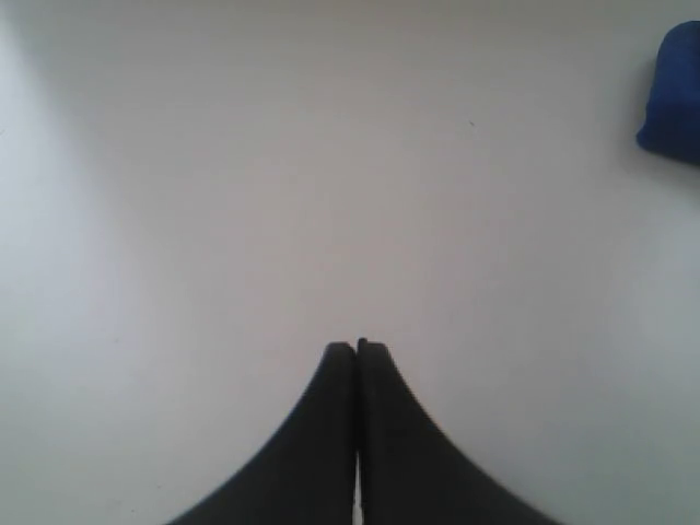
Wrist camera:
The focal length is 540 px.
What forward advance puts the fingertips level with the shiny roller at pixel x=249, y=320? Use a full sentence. I don't see any shiny roller in this image.
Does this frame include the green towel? No
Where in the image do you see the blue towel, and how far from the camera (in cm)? x=673, y=92, 33.2 cm
